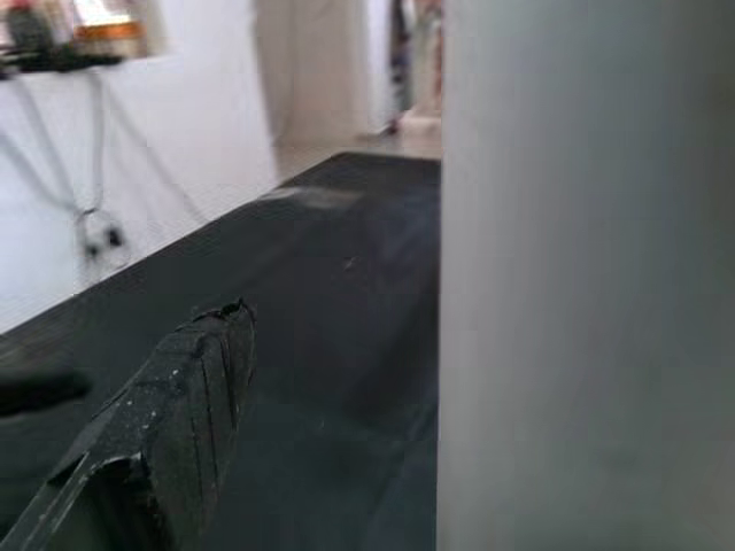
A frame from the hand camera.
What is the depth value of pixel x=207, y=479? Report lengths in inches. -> 2.9
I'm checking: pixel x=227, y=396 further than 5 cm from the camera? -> yes
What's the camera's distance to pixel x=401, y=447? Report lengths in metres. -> 0.293
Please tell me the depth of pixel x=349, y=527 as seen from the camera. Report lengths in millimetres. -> 247
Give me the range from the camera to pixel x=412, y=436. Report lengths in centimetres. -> 30.0
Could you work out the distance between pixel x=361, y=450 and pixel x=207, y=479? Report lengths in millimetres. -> 233
